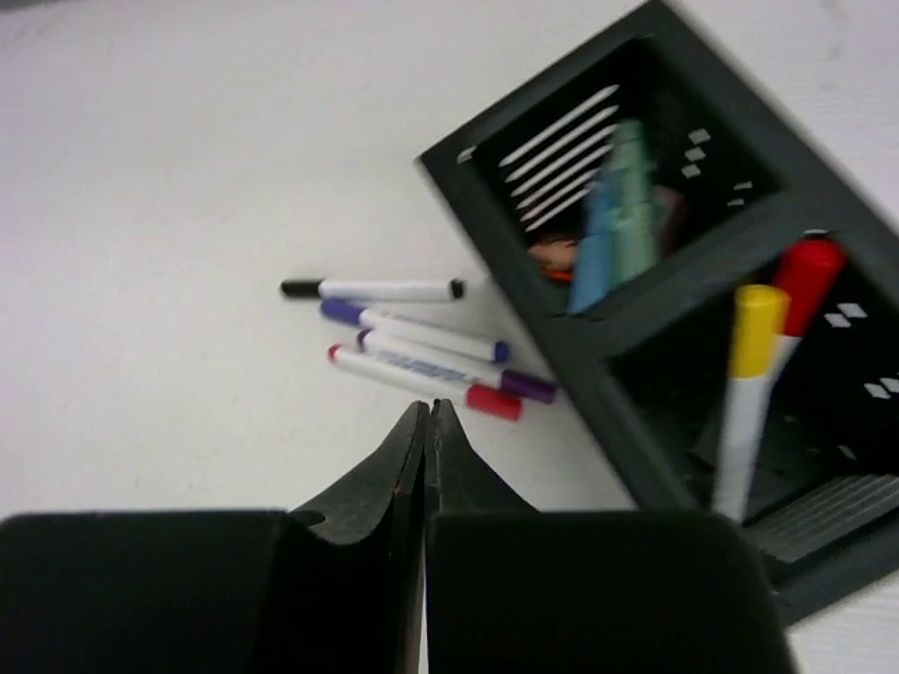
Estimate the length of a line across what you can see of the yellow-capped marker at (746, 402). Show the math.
True size ≈ 1.4 cm
Endpoints: (725, 398), (766, 406)
Size in the image = √((766 − 725)² + (406 − 398)²) = 42 px
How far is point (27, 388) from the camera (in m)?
0.41
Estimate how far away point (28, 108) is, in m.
0.49
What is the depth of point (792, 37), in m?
0.31
